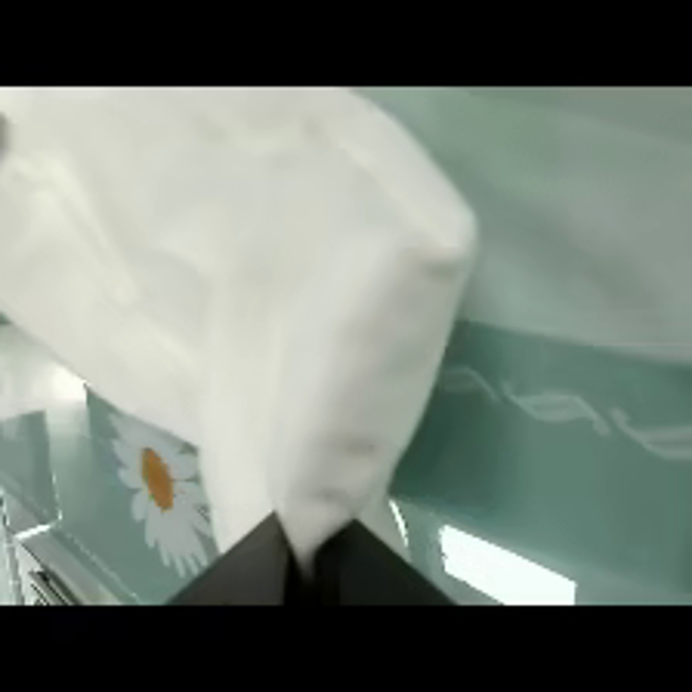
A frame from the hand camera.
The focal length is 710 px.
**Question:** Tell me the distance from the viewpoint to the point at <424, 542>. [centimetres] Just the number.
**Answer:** 25.3

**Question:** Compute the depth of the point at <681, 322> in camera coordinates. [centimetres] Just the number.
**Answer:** 16.4

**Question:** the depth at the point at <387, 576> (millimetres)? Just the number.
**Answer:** 142

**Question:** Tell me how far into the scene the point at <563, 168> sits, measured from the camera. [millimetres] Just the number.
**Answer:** 174

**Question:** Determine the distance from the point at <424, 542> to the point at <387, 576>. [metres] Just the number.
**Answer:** 0.115

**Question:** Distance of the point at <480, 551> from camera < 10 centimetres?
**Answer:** nope

